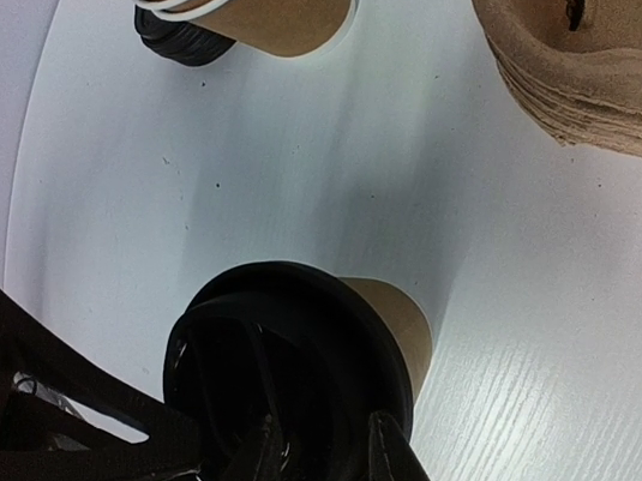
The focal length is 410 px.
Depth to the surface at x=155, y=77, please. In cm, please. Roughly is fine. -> 29 centimetres
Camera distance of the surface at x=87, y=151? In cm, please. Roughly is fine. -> 34 centimetres
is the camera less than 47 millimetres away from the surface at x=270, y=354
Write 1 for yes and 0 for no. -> 0
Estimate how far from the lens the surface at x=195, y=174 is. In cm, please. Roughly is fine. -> 27 centimetres
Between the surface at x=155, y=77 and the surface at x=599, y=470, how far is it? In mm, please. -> 387 millimetres
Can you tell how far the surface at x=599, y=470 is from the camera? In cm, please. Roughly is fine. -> 15 centimetres
